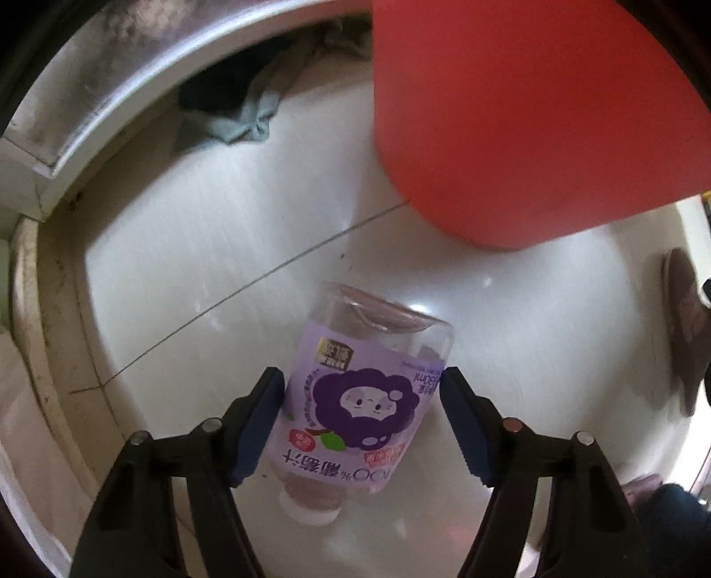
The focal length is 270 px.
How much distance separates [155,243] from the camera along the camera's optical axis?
13.7 cm

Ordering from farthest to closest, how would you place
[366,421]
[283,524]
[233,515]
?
[283,524] → [366,421] → [233,515]

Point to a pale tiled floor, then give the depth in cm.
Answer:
[213,249], 13.9 cm

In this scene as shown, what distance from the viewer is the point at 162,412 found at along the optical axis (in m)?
0.128

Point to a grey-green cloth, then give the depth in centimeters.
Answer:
(249,120), 14.3 centimeters

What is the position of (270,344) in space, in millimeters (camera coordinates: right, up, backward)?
(-46, -24, -134)

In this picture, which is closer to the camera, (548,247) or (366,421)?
(366,421)

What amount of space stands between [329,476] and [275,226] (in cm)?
12.6

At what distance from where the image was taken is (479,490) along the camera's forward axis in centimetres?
12.8

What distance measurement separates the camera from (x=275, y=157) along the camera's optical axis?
145mm

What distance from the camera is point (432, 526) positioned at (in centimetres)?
12.4

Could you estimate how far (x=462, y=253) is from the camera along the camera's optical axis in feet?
0.462

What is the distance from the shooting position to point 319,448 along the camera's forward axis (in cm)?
9.3

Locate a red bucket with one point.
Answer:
(511, 124)

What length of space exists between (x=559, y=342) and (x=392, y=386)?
124 mm

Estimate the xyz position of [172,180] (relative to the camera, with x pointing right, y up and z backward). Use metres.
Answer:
(-0.128, 0.081, -0.141)

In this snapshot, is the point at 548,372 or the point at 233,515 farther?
the point at 548,372

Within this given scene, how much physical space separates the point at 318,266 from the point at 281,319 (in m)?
0.034

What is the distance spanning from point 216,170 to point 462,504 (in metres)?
0.264

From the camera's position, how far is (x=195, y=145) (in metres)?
0.144

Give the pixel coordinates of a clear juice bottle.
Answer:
(360, 400)
